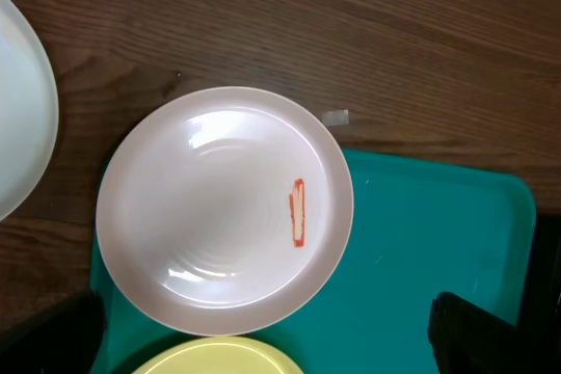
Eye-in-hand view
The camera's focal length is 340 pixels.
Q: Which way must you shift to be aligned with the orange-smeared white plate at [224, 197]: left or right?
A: left
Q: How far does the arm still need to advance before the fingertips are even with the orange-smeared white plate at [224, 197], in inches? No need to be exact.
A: 6 inches
